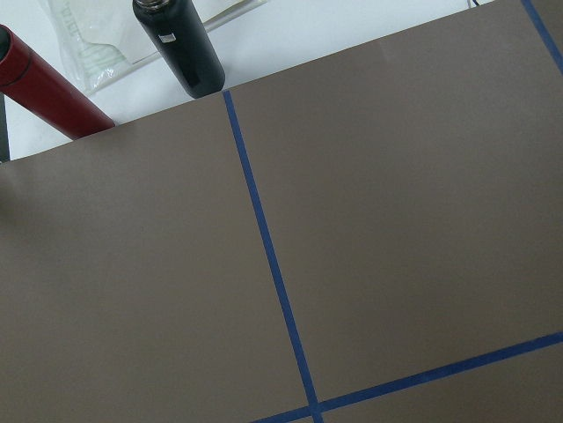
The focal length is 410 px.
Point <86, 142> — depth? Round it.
roughly 54 cm
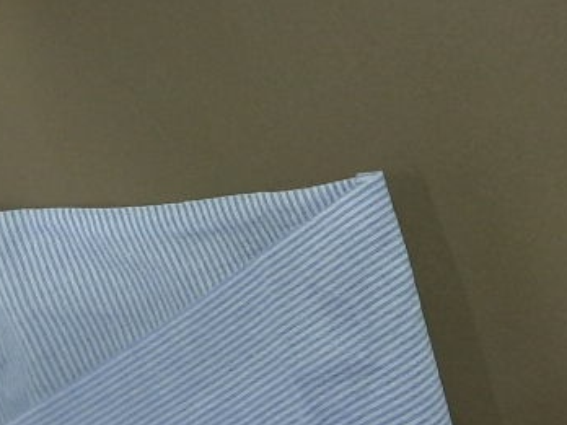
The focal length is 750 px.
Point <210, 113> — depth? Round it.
roughly 26 cm
